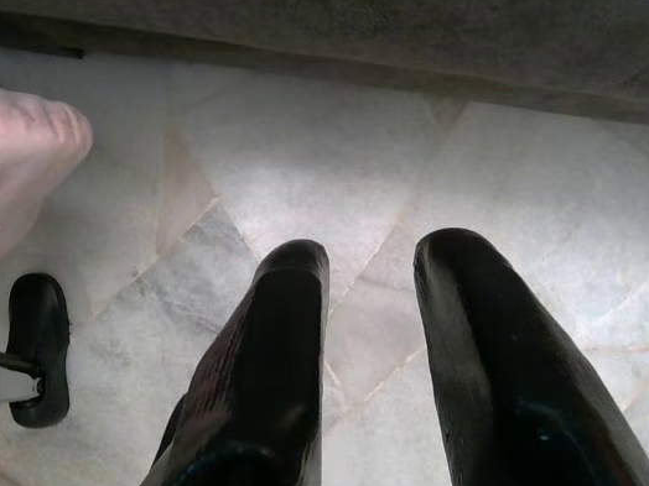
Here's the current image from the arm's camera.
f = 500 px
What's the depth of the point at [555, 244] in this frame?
Roughly 63 centimeters.

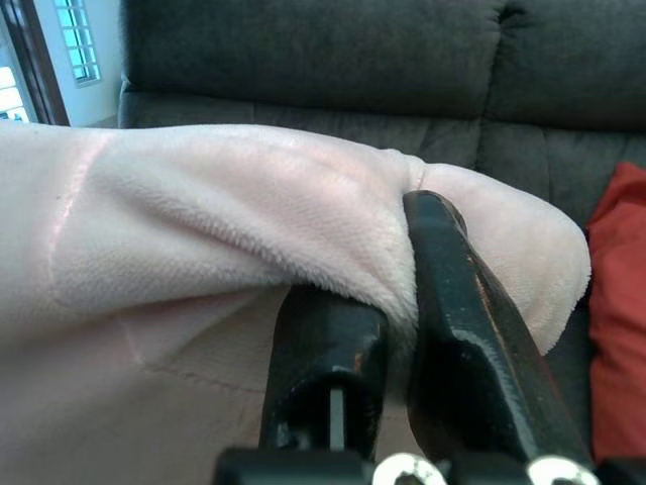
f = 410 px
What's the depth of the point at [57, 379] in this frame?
Roughly 9 centimeters.

